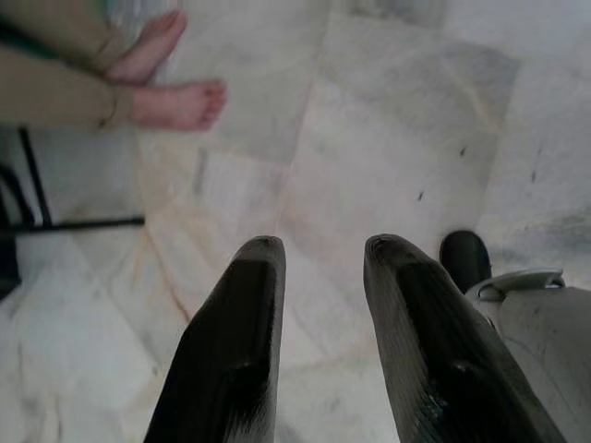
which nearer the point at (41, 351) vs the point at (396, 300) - the point at (396, 300)
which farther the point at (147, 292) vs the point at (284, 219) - the point at (147, 292)
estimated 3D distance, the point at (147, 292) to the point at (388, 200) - 0.554 m
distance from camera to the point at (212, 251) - 0.760 m
